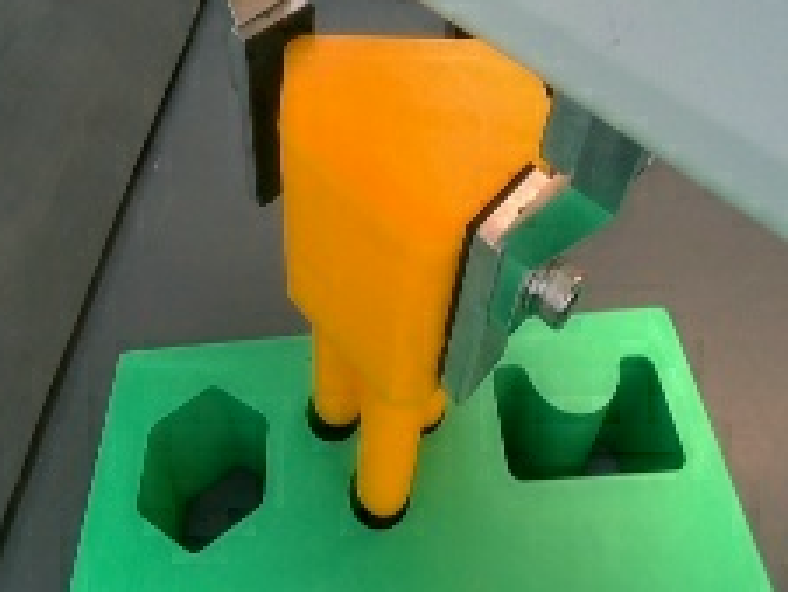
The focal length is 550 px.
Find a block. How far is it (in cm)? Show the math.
Location: (576, 555)
Endpoints: (75, 563), (761, 563)
Size in pixels = 761 - 75 = 686 px
Physical size ≈ 22.9 cm
Distance from the camera = focal length × physical size / size in pixels = 550 × 22.9 / 686 = 18.4 cm
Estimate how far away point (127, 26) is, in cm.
39.4
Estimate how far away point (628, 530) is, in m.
0.181
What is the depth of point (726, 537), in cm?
17.7
